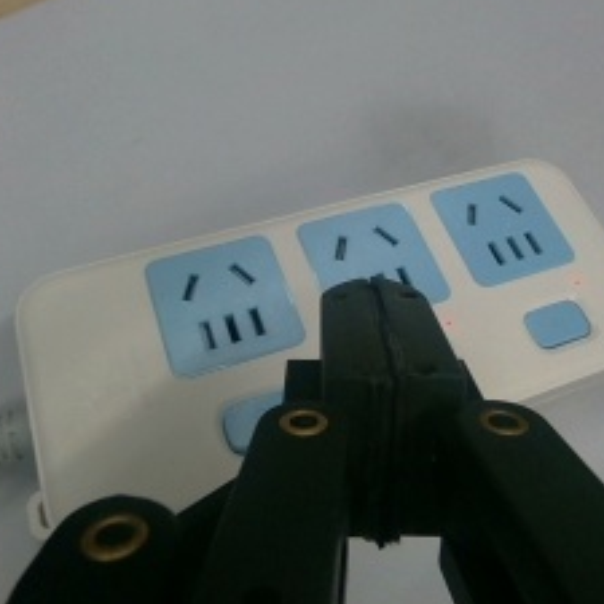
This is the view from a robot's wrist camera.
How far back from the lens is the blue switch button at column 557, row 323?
15.8 cm

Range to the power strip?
14.4 cm

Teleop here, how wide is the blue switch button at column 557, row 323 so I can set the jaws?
1.2 cm

